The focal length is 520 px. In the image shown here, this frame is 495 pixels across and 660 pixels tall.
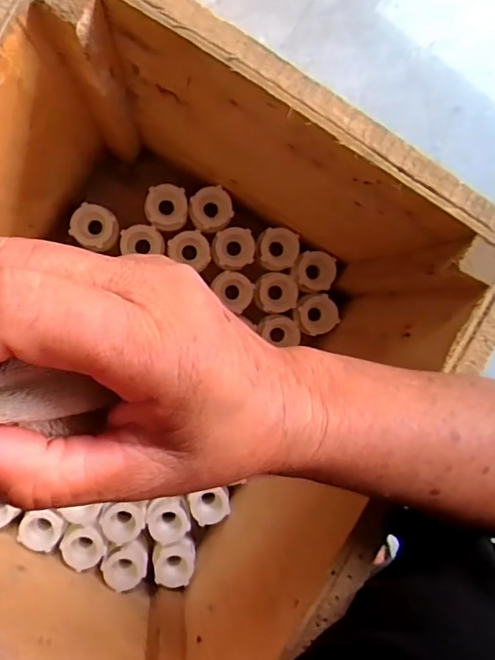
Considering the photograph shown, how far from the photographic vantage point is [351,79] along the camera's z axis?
1.836 ft

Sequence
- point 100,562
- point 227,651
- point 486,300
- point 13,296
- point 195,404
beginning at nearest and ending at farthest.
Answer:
1. point 13,296
2. point 195,404
3. point 486,300
4. point 227,651
5. point 100,562

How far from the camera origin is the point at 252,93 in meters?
0.27

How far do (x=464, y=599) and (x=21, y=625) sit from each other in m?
0.31

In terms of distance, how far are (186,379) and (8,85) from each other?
8.65 inches

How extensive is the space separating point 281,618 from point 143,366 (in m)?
0.23

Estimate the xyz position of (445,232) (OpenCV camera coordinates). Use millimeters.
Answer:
(118, -58, 309)

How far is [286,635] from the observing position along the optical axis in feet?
0.93

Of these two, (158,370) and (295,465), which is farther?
(295,465)

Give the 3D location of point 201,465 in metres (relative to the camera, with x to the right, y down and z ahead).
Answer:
(-0.014, 0.041, 0.157)

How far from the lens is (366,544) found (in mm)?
277

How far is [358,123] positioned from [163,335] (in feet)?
0.62

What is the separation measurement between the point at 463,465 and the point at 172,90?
0.27 metres

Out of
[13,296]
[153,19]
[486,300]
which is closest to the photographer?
[13,296]

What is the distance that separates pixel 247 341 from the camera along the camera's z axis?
0.17m

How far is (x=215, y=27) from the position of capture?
0.829 feet

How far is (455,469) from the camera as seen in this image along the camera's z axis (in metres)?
0.22

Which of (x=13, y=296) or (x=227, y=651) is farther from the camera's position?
(x=227, y=651)

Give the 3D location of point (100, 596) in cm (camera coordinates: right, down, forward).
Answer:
(-12.9, 23.4, 45.4)

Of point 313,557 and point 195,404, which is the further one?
point 313,557

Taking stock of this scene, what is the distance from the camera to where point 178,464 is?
154 mm

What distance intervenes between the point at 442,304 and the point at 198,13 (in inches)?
8.24

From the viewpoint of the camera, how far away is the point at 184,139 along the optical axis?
414 mm
